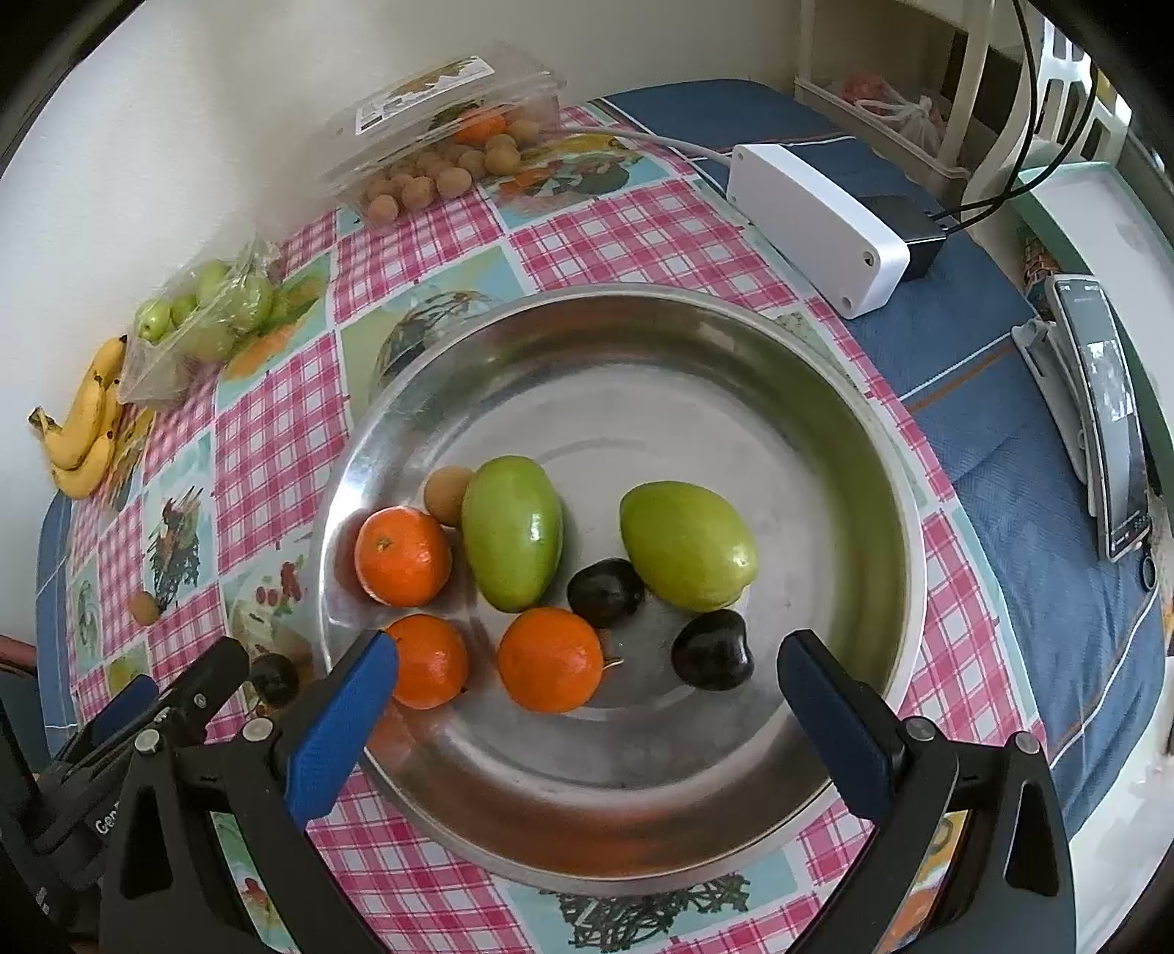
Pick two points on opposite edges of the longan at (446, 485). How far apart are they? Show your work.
True size: about 2.3 cm
Edges: (437, 521), (452, 466)
Size in the image = sqrt((452 - 437)^2 + (521 - 466)^2) = 57 px
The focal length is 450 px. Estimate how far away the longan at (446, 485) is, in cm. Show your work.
Distance from the camera = focal length * true size / size in the image = 450 * 2.3 / 57 = 18.2 cm
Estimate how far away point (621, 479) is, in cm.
18.3
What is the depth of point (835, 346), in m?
0.186
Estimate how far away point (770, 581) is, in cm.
16.0
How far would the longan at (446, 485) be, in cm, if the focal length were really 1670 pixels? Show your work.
Distance from the camera = focal length * true size / size in the image = 1670 * 2.3 / 57 = 67.4 cm
